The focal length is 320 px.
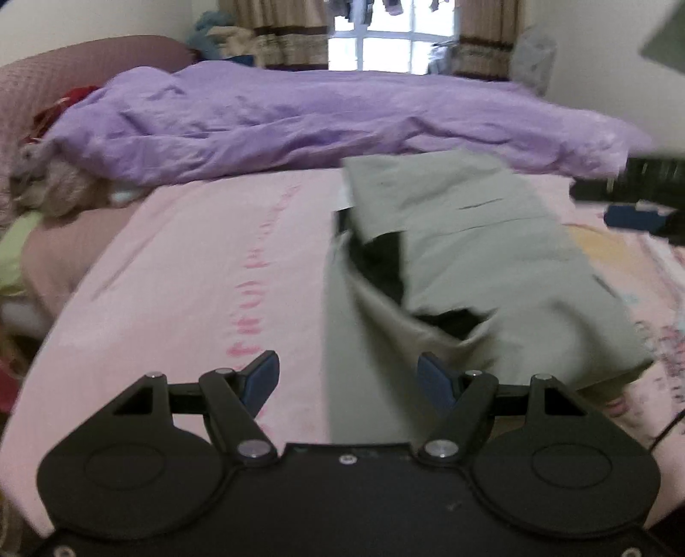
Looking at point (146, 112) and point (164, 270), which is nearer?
point (164, 270)

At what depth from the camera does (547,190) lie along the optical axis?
0.546 metres

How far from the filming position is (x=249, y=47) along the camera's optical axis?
5.670 feet

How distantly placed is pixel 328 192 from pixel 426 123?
1.049 feet

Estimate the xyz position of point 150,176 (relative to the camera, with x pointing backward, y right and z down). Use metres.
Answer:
(-0.529, -0.403, -0.206)

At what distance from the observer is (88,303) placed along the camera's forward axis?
0.323 metres

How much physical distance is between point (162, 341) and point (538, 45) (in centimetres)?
284.5

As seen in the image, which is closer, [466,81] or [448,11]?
[466,81]

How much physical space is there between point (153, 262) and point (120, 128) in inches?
17.13

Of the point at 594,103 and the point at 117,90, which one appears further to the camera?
the point at 594,103

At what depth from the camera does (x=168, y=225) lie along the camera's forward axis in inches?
17.66

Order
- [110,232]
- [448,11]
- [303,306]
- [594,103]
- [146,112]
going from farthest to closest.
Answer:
1. [448,11]
2. [594,103]
3. [146,112]
4. [110,232]
5. [303,306]

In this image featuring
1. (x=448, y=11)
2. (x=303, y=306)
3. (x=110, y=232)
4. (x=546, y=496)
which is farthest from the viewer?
(x=448, y=11)

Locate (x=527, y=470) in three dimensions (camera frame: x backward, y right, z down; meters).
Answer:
(-0.047, 0.035, 0.038)

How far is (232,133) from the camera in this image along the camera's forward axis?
22.10 inches

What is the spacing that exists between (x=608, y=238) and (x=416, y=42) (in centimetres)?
368.1

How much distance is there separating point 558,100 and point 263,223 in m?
2.509

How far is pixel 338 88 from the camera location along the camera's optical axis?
76.7 centimetres

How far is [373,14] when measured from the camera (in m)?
2.649

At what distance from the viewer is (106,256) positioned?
394 mm

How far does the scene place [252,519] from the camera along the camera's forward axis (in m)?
0.040

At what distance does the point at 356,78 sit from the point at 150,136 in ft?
3.650

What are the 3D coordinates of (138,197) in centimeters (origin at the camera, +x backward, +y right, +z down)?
(-53.9, -43.7, -16.7)
